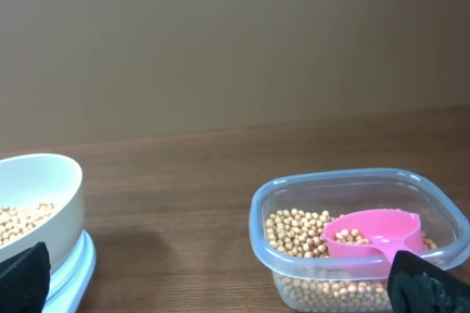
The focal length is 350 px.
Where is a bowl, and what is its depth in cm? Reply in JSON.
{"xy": [26, 180], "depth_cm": 38.3}
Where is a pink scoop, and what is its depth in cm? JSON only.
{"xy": [386, 225], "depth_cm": 30.3}
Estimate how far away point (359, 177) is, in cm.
32.9
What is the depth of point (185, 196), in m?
0.462
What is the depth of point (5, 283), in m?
0.075
